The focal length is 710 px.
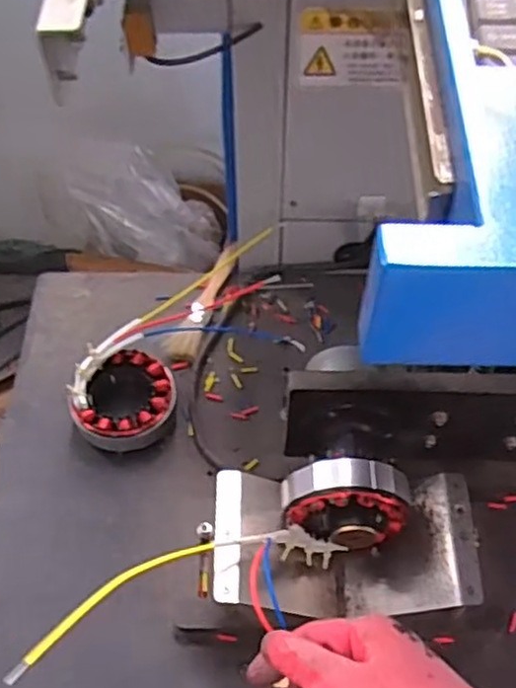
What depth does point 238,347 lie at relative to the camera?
0.660 metres

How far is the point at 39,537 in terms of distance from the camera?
0.541m

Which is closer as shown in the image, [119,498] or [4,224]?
[119,498]

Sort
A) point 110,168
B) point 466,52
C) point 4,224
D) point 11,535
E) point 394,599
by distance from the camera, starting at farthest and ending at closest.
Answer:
1. point 4,224
2. point 110,168
3. point 11,535
4. point 394,599
5. point 466,52

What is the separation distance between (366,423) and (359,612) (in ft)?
0.440

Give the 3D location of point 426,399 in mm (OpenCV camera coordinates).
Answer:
(117, 41, 495)

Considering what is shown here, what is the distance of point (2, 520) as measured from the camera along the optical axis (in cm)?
54.3

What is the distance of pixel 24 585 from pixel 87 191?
961 mm

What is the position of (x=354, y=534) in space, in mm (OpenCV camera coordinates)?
(64, 128, 456)

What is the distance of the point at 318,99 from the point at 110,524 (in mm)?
370

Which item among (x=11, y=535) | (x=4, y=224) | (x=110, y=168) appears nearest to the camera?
(x=11, y=535)

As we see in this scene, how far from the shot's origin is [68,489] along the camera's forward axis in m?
0.574

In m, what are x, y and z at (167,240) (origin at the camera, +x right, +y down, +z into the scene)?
(-0.173, -0.184, 1.389)

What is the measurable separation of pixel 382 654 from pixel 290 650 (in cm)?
4.8

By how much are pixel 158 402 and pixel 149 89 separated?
0.856m

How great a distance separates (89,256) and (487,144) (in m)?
1.260

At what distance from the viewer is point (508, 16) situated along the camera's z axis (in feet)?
1.094

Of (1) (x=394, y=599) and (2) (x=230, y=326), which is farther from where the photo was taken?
(2) (x=230, y=326)

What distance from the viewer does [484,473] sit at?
567 millimetres

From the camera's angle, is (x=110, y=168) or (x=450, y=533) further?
(x=110, y=168)

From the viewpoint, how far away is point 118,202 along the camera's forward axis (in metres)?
1.363

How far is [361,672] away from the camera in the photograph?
1.070ft

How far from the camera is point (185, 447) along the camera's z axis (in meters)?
0.599
